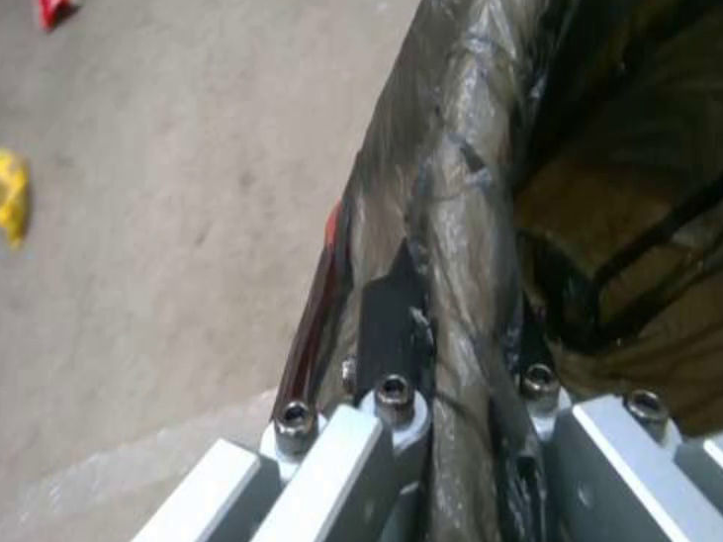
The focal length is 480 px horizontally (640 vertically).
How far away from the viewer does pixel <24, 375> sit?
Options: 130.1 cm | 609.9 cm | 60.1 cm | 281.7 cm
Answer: 60.1 cm
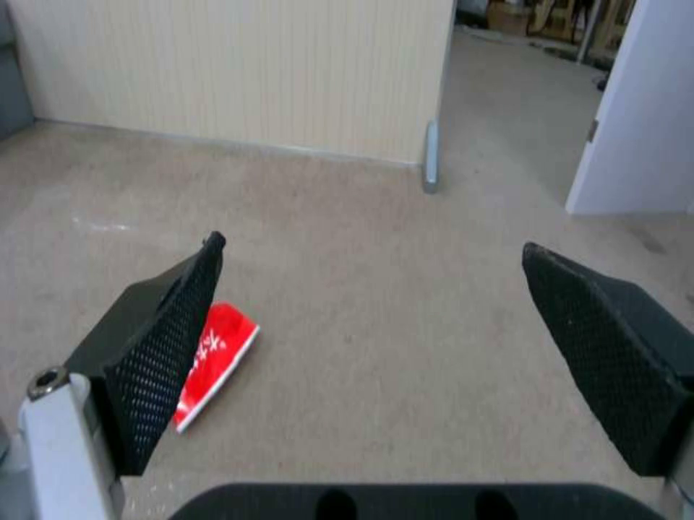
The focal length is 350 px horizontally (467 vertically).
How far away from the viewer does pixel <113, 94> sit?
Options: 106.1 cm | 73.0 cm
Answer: 106.1 cm
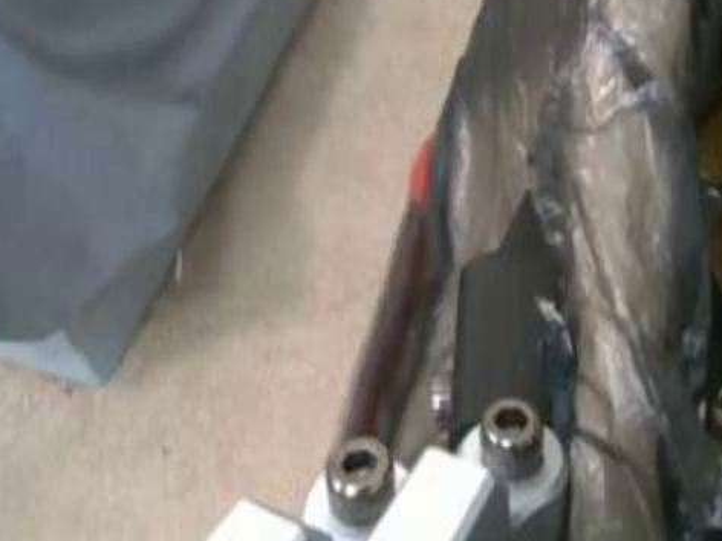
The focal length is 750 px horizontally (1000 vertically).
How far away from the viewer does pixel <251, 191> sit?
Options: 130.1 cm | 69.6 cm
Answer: 69.6 cm
